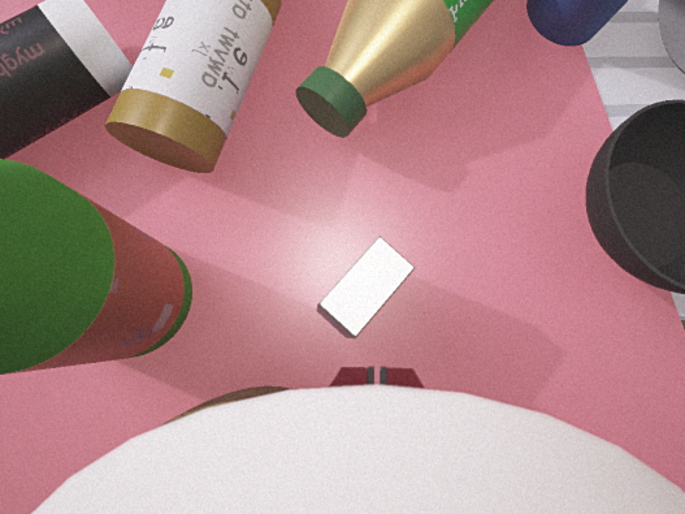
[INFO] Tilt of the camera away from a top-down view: 9 degrees
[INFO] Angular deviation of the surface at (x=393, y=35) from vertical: 63 degrees
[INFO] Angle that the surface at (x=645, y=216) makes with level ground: 0 degrees
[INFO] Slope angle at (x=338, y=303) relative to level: 0 degrees
